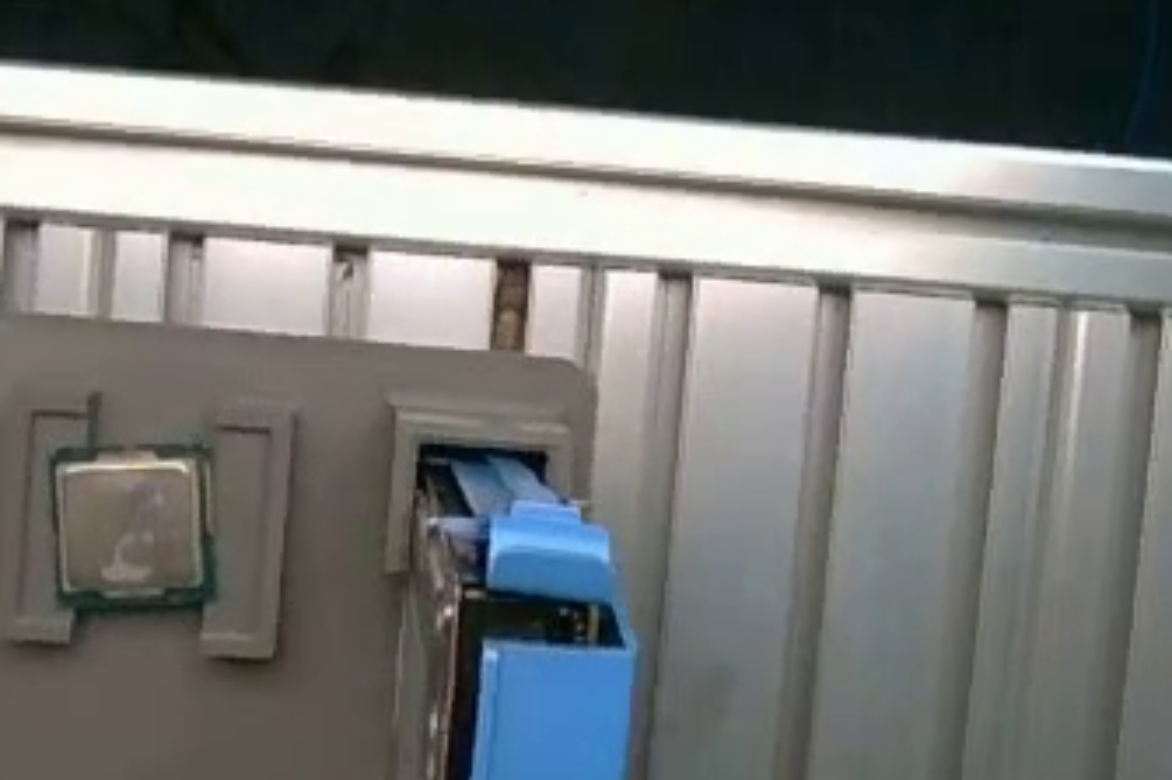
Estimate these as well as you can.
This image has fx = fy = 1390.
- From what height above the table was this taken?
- It's 338 mm up.
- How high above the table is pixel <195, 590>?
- Its height is 18 mm.
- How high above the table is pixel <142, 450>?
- It's 19 mm up.
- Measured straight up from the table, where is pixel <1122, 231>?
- It's 0 mm up.
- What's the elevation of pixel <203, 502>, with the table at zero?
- Its height is 18 mm.
